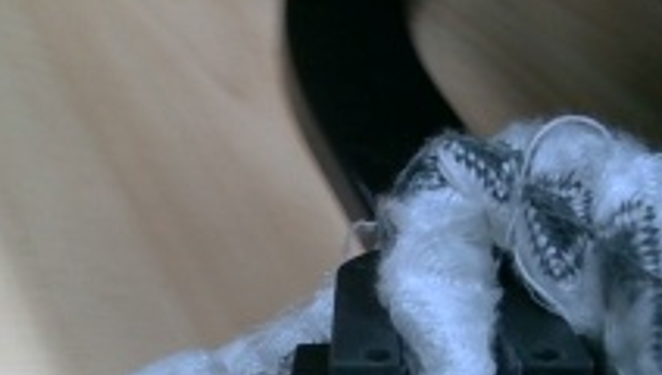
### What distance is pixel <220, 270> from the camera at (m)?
0.156 m.

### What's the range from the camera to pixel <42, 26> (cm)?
20.3 cm.

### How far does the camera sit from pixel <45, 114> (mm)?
181 mm.

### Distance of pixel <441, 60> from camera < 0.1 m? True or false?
False.

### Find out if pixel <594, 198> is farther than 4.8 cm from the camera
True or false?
True.

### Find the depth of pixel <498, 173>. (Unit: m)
0.090 m.

